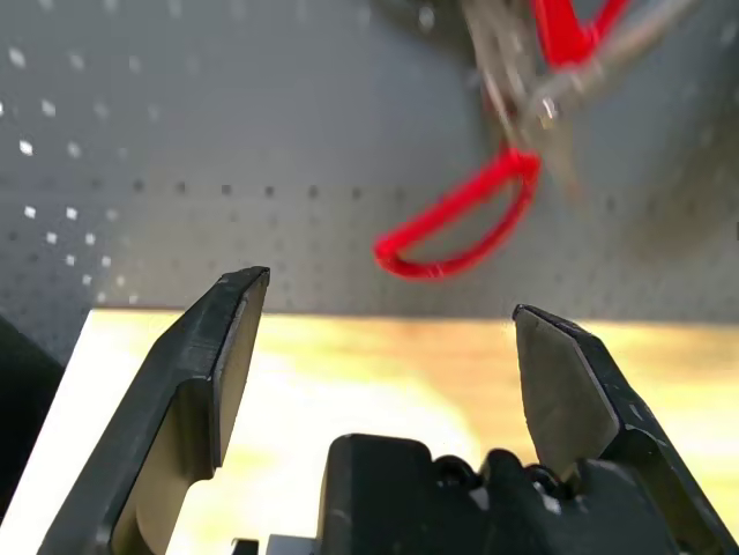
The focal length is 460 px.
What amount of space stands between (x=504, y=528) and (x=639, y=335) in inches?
13.69

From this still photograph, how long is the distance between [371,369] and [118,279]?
0.190 meters

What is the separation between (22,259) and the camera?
11.53 inches

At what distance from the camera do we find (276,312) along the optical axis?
353 mm

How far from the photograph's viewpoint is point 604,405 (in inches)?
3.16

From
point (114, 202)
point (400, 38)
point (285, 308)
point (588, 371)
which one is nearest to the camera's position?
point (588, 371)

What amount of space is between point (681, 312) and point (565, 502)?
376 mm

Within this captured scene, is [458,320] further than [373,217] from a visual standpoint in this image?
Yes

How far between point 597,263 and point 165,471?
0.303 m

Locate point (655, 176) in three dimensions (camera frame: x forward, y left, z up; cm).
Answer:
(24.0, -15.6, 5.7)

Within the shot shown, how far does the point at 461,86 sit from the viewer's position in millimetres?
195

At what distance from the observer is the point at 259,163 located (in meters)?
0.230

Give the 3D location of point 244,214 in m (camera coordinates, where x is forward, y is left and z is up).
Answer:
(0.261, 0.070, 0.039)

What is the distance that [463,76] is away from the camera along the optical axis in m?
0.191

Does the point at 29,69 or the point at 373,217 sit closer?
the point at 29,69

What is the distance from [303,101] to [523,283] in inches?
8.05

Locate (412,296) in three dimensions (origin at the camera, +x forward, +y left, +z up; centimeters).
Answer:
(33.5, -3.5, -1.1)

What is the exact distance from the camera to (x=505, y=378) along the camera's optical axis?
33.1 cm

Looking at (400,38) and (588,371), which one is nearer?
(588,371)

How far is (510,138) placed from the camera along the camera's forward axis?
7.64 inches

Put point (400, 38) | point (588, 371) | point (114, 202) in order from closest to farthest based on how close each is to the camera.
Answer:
1. point (588, 371)
2. point (400, 38)
3. point (114, 202)

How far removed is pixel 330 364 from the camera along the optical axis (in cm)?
34.5

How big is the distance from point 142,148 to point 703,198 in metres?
0.306
